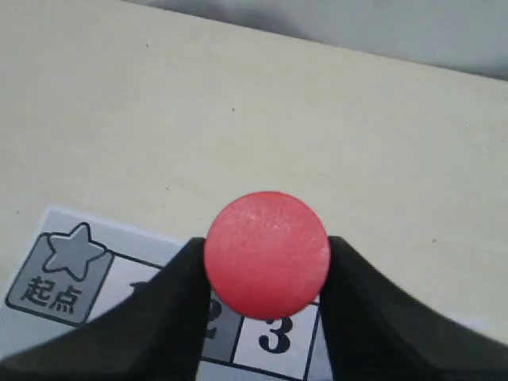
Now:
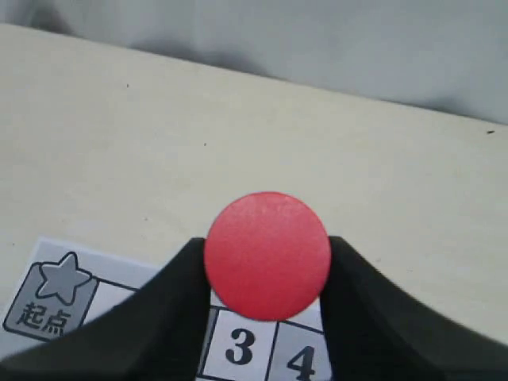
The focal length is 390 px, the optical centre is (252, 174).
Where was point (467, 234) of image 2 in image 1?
out of view
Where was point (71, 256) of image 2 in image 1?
[84, 227]
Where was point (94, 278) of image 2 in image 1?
[108, 251]
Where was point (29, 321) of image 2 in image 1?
[35, 297]
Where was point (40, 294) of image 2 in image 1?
[48, 267]
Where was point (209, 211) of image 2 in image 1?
[236, 182]
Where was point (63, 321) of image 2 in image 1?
[73, 298]
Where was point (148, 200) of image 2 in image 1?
[168, 168]
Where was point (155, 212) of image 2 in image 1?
[176, 181]
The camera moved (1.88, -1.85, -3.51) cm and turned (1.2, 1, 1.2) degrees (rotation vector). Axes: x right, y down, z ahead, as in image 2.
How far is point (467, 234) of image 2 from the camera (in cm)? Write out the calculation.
Match in image 1: out of view, so can't triangulate
Depth by eye ≈ 33.6 cm
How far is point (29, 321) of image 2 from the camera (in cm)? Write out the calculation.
Match in image 1: (35, 297)
Lens distortion: small
With the camera's turn undone = (35, 297) rotated by (-1.2, -1, -1.2) degrees = (27, 312)
Shift in y = 312 - 321 = -9 px, too small to triangulate
Depth by eye ≈ 28.3 cm
